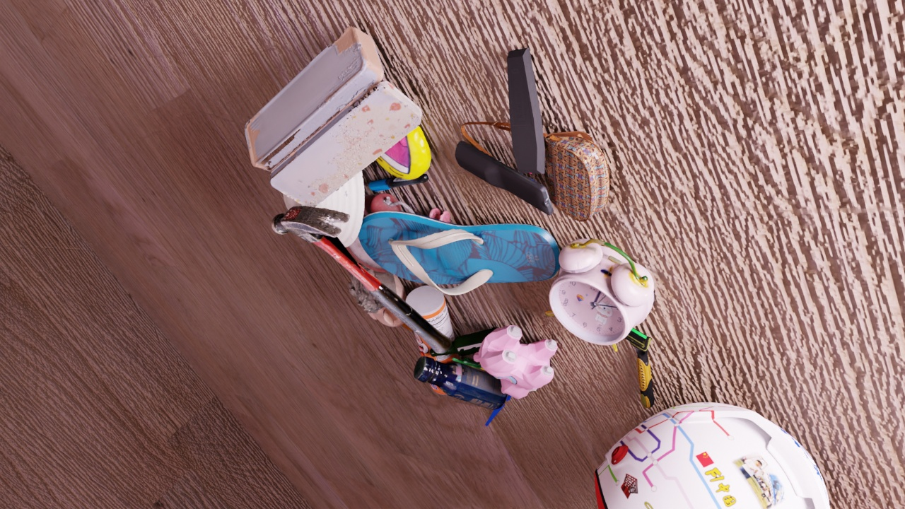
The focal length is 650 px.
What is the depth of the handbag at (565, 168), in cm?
71.4
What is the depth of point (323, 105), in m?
0.758
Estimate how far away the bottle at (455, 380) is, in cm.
106.5
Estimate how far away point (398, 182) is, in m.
0.897
